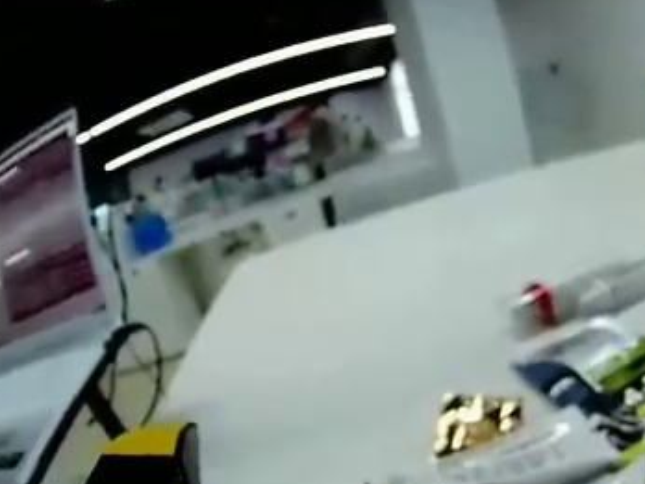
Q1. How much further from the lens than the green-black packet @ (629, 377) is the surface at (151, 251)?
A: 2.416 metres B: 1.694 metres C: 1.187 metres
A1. A

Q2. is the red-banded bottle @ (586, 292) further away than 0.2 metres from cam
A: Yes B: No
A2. A

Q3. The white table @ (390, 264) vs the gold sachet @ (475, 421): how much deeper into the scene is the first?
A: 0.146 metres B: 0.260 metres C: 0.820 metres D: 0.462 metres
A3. D

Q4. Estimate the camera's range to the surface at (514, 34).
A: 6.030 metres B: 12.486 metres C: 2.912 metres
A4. C

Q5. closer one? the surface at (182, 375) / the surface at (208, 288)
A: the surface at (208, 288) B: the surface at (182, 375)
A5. B

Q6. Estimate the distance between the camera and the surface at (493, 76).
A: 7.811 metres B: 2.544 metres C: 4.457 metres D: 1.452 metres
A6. B

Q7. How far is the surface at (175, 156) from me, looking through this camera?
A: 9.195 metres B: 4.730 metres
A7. B

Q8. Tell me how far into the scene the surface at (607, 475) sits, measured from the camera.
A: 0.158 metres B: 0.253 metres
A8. A

